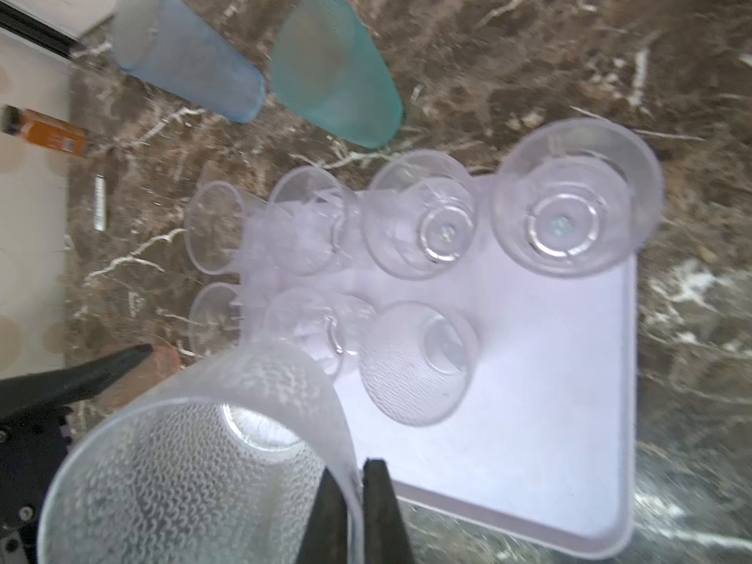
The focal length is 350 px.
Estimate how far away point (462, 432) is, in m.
0.309
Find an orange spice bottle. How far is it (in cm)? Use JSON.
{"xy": [42, 130], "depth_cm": 58.9}
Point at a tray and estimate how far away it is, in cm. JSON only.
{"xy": [522, 465], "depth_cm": 28.6}
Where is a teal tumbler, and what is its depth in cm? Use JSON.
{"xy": [333, 82], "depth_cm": 25.2}
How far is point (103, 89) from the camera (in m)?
0.624
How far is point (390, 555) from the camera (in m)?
0.063
